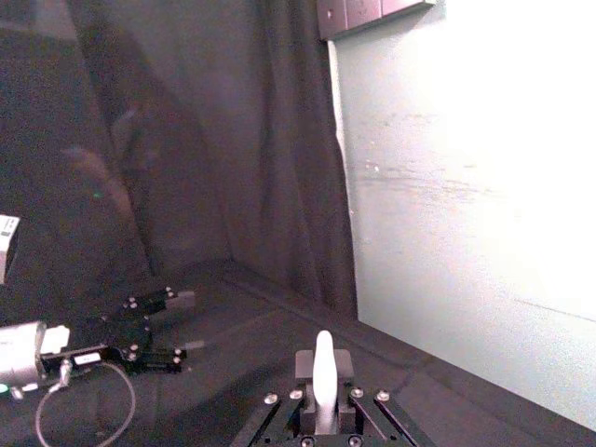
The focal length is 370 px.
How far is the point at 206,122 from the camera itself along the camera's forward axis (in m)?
0.82

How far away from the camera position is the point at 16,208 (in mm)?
690

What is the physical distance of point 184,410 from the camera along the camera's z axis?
0.43 metres

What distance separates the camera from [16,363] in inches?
13.23

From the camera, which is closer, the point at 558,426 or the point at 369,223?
the point at 558,426

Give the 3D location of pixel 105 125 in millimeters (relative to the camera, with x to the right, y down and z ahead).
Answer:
(-383, -198, 728)

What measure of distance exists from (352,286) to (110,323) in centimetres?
67.4

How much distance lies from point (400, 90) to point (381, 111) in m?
0.07

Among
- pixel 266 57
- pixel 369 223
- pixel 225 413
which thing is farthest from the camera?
pixel 369 223

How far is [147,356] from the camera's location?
1.184 feet

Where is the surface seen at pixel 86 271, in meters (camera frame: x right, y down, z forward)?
(-0.450, 0.101, 0.775)

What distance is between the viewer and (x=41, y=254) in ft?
2.39

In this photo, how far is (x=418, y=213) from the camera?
0.79m

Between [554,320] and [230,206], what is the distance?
2.276 ft

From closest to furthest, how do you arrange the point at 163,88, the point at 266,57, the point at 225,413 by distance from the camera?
the point at 225,413 → the point at 163,88 → the point at 266,57

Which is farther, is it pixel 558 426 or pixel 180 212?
pixel 180 212

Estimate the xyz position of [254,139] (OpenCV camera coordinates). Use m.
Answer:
(-0.100, -0.199, 0.859)

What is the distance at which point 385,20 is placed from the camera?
28.05 inches

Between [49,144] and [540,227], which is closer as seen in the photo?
[540,227]

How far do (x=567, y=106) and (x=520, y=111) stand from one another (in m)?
0.06

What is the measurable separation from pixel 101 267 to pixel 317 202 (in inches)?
20.18

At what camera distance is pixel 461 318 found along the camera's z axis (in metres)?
0.77

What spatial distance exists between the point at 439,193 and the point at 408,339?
0.39 m
